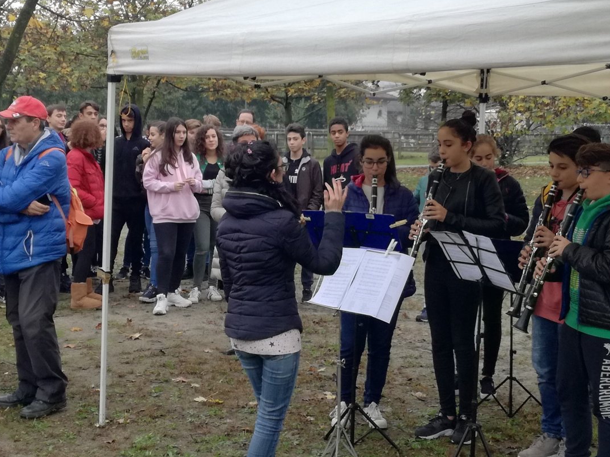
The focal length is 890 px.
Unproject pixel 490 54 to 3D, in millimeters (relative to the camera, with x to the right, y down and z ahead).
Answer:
(857, -802, 4104)

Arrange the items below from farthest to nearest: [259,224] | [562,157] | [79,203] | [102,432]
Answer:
1. [79,203]
2. [102,432]
3. [562,157]
4. [259,224]

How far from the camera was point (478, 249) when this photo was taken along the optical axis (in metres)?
4.57

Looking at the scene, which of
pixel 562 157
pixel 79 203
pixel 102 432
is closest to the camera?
pixel 562 157

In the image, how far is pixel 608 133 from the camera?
113 ft

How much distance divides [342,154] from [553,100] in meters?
11.4

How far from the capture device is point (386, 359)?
5.94 metres

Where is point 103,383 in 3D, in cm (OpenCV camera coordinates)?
(-134, 104, 601)

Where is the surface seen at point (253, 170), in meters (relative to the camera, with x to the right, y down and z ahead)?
(-0.24, -0.27, 4.23)

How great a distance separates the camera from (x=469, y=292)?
5.45 meters

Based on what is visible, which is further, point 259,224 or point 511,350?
point 511,350

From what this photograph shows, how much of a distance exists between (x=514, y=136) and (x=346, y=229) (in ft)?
68.9

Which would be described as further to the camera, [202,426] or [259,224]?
[202,426]

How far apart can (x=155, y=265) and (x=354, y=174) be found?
9.41 ft

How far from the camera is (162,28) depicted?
5556 mm

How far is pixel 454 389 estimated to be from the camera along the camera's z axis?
5.93m

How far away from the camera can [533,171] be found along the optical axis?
86.9 ft

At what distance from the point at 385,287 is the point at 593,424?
239cm

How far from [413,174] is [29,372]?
2049cm

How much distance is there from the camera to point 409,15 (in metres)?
4.49

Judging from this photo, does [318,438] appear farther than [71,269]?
No

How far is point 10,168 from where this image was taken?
621 cm

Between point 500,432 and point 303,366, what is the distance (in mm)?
2190
